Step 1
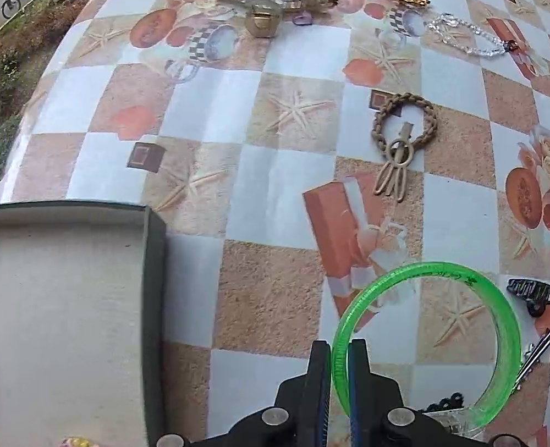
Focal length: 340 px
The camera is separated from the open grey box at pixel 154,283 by 7.3 inches.
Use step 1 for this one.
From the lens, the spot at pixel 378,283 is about 5.0 inches away.
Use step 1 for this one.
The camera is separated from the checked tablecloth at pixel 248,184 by 8.8 inches.
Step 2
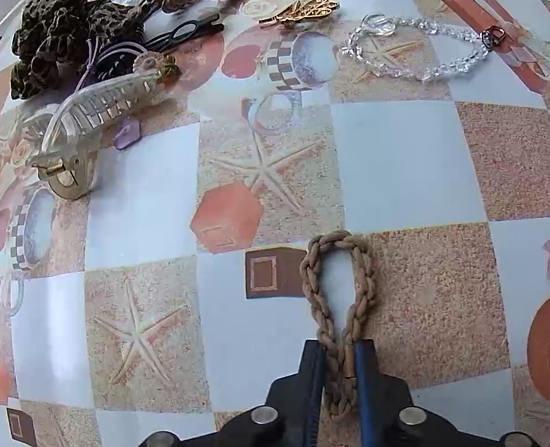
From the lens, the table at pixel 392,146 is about 5.8 inches away.
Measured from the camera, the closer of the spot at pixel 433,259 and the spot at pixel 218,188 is the spot at pixel 433,259.
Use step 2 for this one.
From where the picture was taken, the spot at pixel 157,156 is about 6.4 inches away.
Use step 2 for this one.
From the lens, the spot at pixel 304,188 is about 5.8 inches away.
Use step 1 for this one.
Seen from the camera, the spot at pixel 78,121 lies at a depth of 9.3 inches.
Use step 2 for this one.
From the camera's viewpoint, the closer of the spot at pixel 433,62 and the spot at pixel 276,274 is the spot at pixel 276,274.
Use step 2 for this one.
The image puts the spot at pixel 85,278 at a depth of 5.9 inches.
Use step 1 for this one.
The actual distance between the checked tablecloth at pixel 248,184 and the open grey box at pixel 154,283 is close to 3.4 inches.
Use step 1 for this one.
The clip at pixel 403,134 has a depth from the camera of 8.5 inches.
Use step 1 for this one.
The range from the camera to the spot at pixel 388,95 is 9.6 inches.
